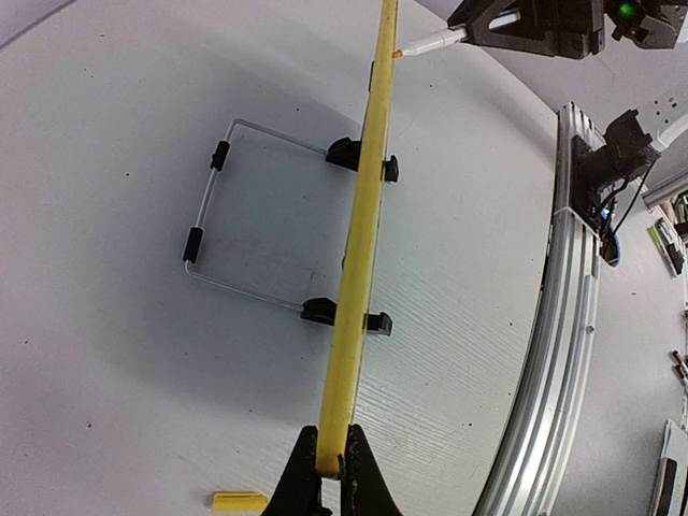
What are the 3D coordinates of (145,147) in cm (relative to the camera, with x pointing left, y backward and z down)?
(17.2, -29.3, -9.4)

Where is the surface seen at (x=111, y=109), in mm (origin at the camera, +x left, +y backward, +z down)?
(218, -293, -139)

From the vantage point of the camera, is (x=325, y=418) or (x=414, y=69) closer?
(x=325, y=418)

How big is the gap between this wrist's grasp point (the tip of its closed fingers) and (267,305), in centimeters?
19.8

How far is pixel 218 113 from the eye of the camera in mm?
331

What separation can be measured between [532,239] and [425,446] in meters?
0.30

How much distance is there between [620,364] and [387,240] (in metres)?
0.43

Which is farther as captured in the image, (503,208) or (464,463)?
(503,208)

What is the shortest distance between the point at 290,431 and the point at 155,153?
0.26 metres

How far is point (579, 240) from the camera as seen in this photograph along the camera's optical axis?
45.3cm

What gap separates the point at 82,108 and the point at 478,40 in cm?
35.0

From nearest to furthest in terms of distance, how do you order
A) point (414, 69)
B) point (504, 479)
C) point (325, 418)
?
point (325, 418)
point (504, 479)
point (414, 69)

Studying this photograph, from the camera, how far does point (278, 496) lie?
60 millimetres

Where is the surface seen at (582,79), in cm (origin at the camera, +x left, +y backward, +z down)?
(-48.2, -54.5, -33.6)

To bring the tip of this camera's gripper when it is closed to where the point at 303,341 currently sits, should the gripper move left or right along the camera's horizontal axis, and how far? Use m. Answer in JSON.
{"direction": "left", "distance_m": 0.025}

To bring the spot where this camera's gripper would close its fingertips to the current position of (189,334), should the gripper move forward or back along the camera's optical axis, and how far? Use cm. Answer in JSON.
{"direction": "forward", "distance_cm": 16.1}

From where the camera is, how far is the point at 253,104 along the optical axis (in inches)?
13.71

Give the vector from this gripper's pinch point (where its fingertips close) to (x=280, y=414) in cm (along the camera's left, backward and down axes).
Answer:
(4.2, -16.4, 7.2)

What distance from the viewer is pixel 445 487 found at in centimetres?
27.7

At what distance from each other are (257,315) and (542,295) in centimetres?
34.4

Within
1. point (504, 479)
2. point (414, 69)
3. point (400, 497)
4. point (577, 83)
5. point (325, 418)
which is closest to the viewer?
point (325, 418)

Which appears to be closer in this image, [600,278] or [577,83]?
[600,278]

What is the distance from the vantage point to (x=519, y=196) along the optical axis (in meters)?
0.45

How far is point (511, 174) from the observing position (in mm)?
459

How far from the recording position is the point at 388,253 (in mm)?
341

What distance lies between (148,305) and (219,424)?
0.10 metres

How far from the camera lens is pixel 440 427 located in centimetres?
29.7
